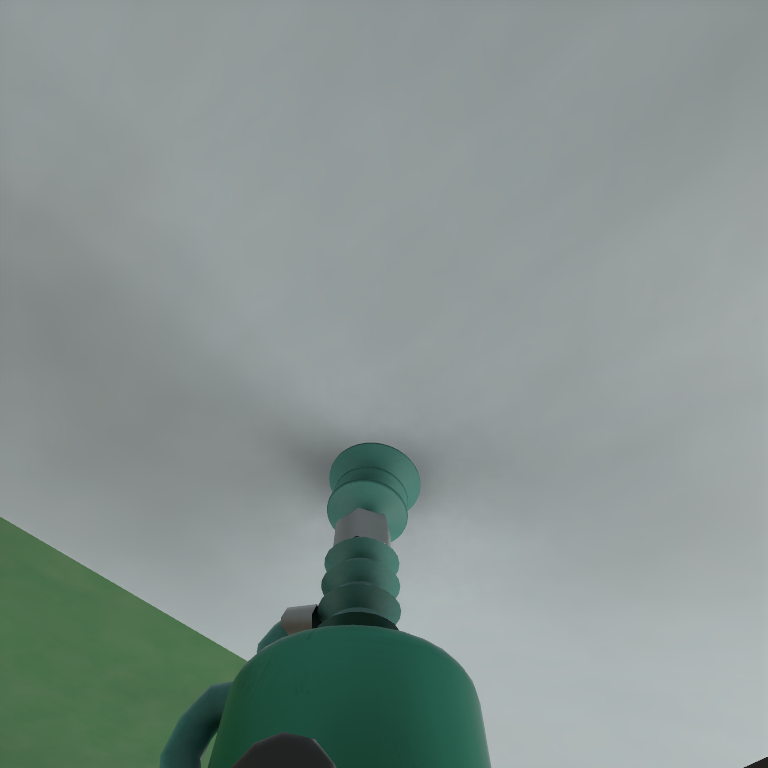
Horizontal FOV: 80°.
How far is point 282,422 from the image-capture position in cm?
12.0

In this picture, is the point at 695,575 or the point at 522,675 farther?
the point at 522,675

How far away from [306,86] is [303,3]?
0.01 m

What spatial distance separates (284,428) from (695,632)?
0.425ft

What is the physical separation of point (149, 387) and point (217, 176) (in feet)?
0.19

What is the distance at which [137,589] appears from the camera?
152 mm

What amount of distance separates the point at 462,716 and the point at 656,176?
0.323 ft

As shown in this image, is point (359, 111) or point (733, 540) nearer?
point (359, 111)

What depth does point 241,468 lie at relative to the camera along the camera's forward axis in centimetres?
12.7

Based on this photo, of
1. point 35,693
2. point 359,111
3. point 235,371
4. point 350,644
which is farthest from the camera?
point 35,693

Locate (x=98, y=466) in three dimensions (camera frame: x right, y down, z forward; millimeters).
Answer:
(-84, 24, 133)

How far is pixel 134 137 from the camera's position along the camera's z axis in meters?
0.10

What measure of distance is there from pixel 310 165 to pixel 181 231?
0.111 feet

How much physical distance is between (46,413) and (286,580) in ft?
0.28

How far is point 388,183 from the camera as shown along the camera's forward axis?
0.310 feet

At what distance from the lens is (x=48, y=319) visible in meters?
0.12

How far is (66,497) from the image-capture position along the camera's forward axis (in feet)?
0.46

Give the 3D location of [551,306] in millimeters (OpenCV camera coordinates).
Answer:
(37, -17, 100)

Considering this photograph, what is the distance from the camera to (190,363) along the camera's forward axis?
0.383 ft

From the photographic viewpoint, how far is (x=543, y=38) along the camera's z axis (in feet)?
0.27

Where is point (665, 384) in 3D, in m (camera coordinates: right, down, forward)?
(0.064, 0.000, 0.103)

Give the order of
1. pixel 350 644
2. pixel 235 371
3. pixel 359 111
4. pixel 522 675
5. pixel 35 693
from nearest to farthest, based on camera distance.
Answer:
pixel 350 644
pixel 359 111
pixel 235 371
pixel 522 675
pixel 35 693

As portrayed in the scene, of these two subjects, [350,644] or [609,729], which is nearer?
[350,644]
